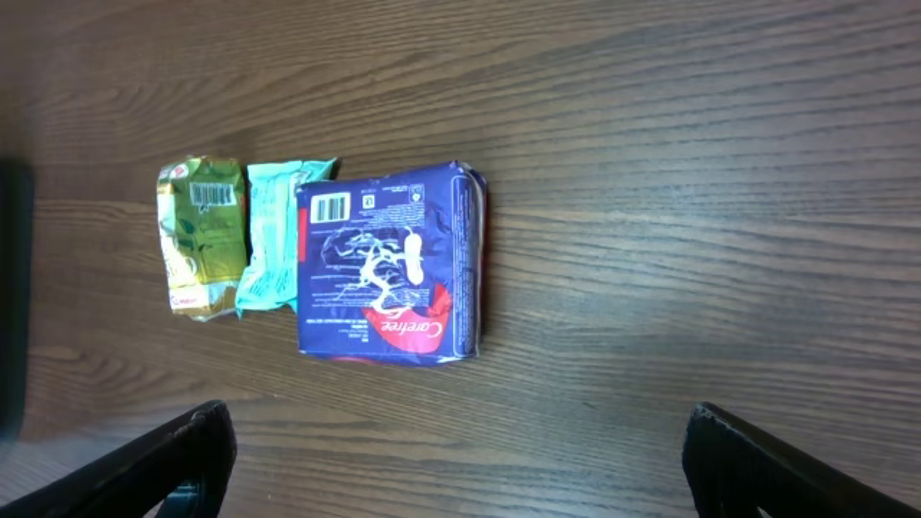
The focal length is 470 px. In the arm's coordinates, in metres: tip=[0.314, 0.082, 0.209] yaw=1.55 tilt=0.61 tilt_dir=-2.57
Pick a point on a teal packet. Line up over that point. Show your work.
Teal packet: at (266, 289)
Spot straight below the gripper: (581, 333)
Error right in the image ≈ -0.234 m
Error up in the image ≈ 0.025 m
Image right, in the arm's axes = (cos(yaw), sin(yaw)) = (cos(1.55), sin(1.55)) = (0.021, 1.000)
Image up, in the arm's axes = (-sin(yaw), cos(yaw)) = (-1.000, 0.021)
Move = error right × image right + error up × image up = -0.234 × (0.021, 1.000) + 0.025 × (-1.000, 0.021) = (-0.030, -0.233) m
Target = tip + move = (0.314, 0.082) + (-0.030, -0.233) = (0.284, -0.151) m
Distance to move = √((-0.030)² + (-0.233)²) = 0.235 m
Lined up before the move (within 0.02 m)? 0.235 ≥ 0.02, so no
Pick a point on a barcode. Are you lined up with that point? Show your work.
Barcode: at (212, 194)
Spot straight below the gripper: (581, 333)
Error right in the image ≈ -0.260 m
Error up in the image ≈ 0.096 m
Image right, in the arm's axes = (cos(yaw), sin(yaw)) = (cos(1.55), sin(1.55)) = (0.021, 1.000)
Image up, in the arm's axes = (-sin(yaw), cos(yaw)) = (-1.000, 0.021)
Move = error right × image right + error up × image up = -0.260 × (0.021, 1.000) + 0.096 × (-1.000, 0.021) = (-0.101, -0.258) m
Target = tip + move = (0.314, 0.082) + (-0.101, -0.258) = (0.213, -0.176) m
Distance to move = √((-0.101)² + (-0.258)²) = 0.277 m
Lined up (within 0.02 m)? 0.277 ≥ 0.02, so no
